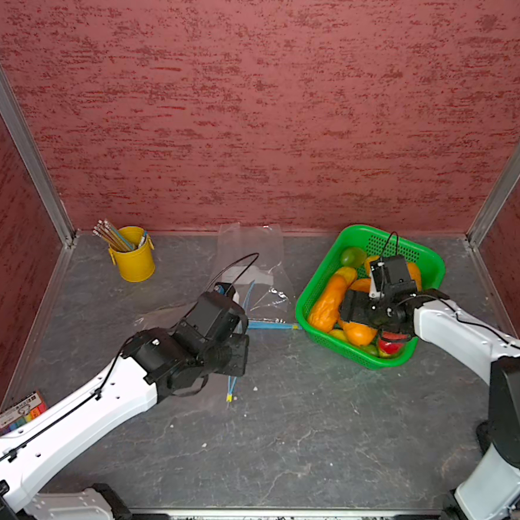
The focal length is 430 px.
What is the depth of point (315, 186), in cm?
112.4
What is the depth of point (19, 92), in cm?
94.1
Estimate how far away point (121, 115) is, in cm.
97.8
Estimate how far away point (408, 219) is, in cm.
121.7
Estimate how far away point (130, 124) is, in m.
0.995
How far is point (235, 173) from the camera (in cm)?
109.9
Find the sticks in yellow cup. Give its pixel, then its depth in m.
(102, 228), 0.998 m
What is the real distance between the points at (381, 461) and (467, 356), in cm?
37.6
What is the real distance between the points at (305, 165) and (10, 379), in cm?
87.3
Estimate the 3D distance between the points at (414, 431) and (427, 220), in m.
0.609
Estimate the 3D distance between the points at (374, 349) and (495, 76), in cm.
63.9
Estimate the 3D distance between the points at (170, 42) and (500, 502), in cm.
96.0
